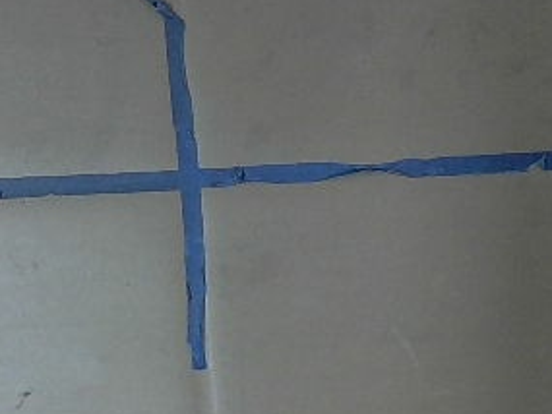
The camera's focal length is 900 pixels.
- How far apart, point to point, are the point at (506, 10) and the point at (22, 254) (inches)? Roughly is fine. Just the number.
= 11
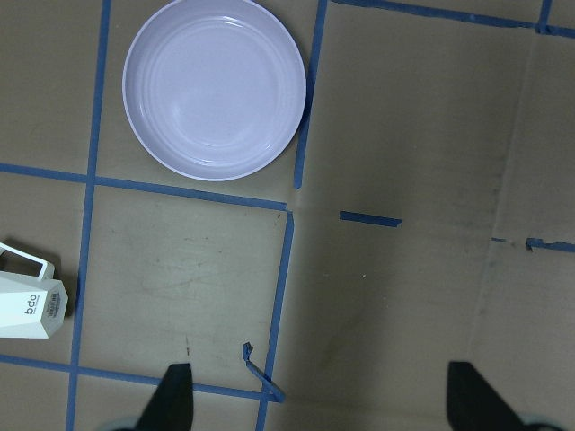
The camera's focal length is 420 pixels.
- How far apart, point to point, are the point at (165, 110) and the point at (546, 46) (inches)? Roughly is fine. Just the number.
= 17
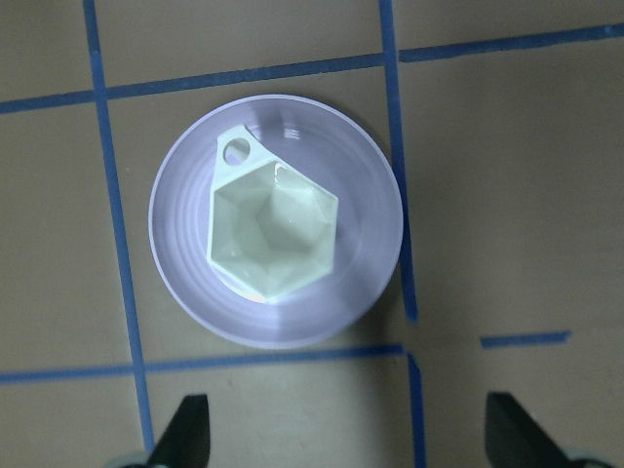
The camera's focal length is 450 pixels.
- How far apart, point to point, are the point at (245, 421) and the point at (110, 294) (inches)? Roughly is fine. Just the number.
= 6
